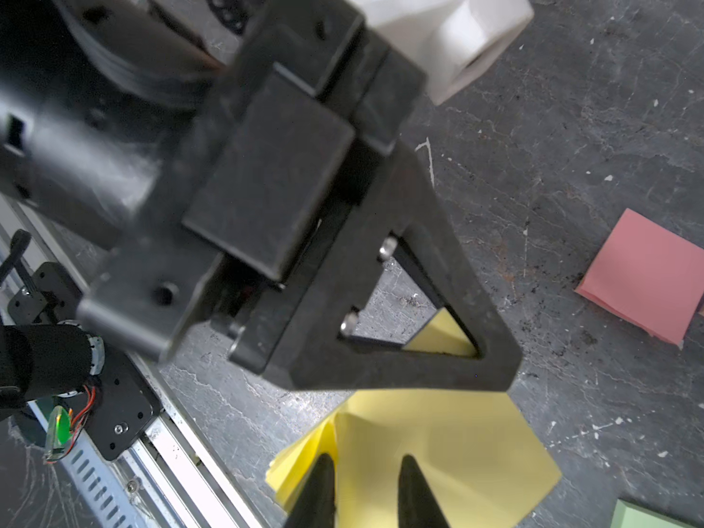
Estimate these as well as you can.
Which is more near to the fingers, the torn yellow scrap at column 489, row 469 or the pink page at column 651, row 272? The answer is the torn yellow scrap.
